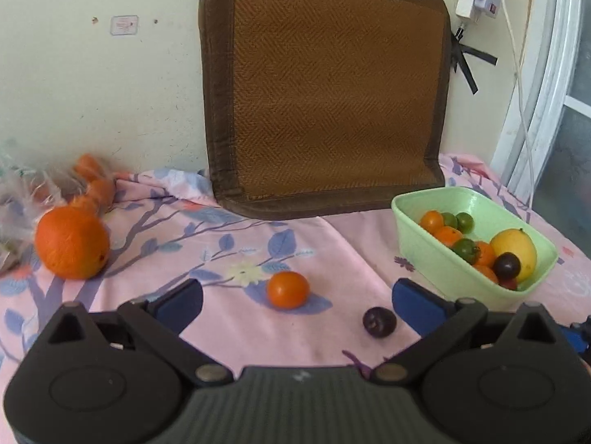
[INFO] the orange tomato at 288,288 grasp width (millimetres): 33
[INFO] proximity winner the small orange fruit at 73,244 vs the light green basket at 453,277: small orange fruit
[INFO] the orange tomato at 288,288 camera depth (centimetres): 22
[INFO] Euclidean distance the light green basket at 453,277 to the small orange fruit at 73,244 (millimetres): 322
